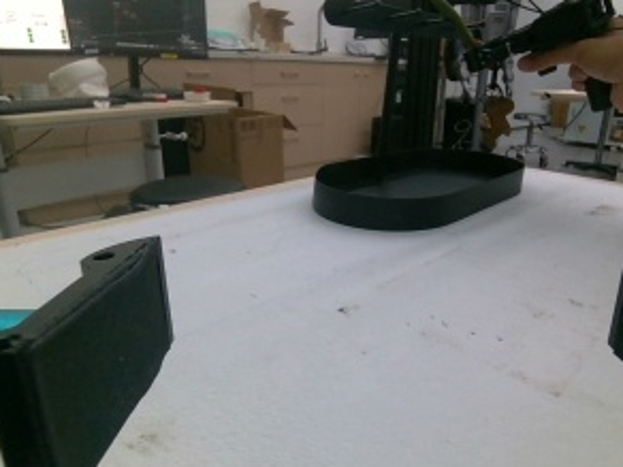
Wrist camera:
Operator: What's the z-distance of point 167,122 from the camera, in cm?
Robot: 237.2 cm.
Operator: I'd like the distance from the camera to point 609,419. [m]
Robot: 0.185 m.
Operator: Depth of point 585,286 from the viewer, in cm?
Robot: 29.9 cm.
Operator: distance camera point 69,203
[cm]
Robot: 199.7 cm.
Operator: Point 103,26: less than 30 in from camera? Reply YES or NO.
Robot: NO.
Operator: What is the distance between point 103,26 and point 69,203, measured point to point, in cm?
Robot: 73.2 cm.
